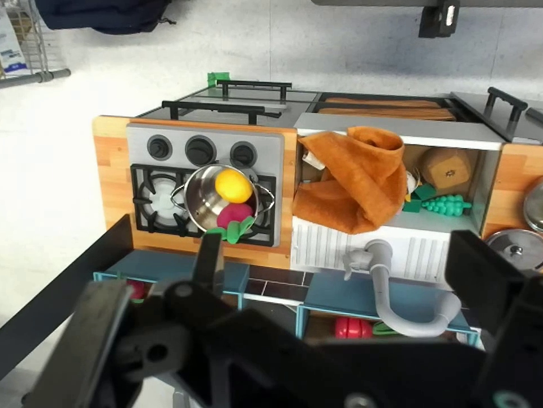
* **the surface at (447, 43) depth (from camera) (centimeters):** 113.5
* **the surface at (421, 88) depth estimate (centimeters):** 118.7
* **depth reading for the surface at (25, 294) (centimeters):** 191.1
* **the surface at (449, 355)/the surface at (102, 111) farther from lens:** surface at (102, 111)
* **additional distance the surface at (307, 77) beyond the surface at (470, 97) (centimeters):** 16.3
